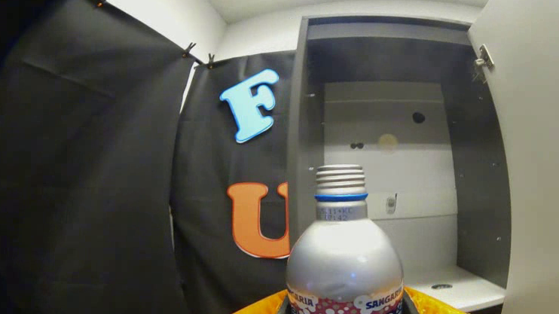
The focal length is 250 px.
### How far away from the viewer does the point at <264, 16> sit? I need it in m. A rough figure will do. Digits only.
1.58

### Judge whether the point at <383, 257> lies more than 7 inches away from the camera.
No

